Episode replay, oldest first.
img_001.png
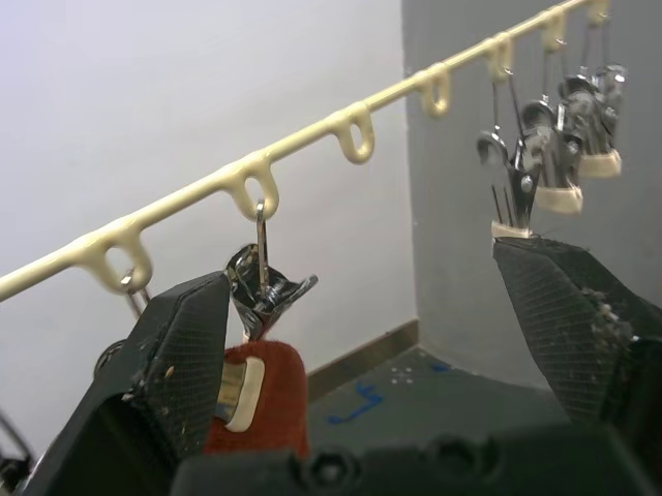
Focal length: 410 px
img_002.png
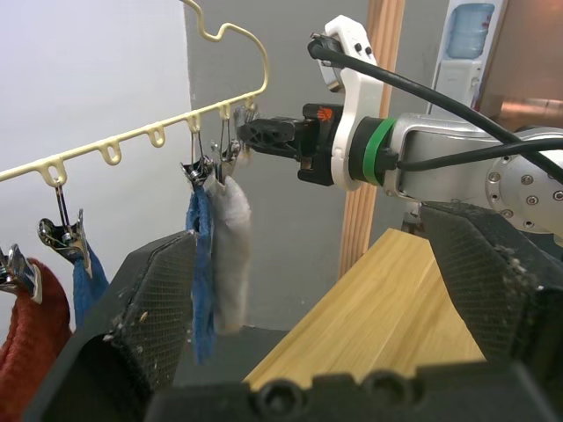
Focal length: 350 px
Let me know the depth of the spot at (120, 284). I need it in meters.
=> about 0.072 m
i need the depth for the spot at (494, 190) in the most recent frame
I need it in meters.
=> about 0.193 m
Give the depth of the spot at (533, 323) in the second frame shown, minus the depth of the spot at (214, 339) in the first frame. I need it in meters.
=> -0.029 m
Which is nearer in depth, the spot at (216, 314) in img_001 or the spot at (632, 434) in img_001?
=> the spot at (632, 434) in img_001
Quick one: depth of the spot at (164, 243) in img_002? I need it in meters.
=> about 0.090 m
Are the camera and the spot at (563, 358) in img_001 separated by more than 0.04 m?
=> yes
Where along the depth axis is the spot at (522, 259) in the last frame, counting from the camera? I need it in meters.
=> about 0.067 m
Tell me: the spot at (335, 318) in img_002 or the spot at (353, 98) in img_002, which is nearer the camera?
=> the spot at (353, 98) in img_002
